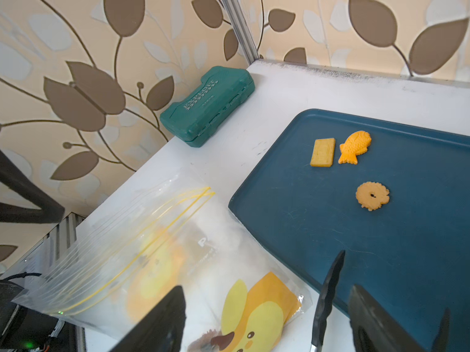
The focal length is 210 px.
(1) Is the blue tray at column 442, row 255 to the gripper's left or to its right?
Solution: right
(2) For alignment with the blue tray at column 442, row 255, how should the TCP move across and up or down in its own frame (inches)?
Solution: 7.6 in right, then 3.2 in down
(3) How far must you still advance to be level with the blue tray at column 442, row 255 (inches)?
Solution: approx. 4.2 in
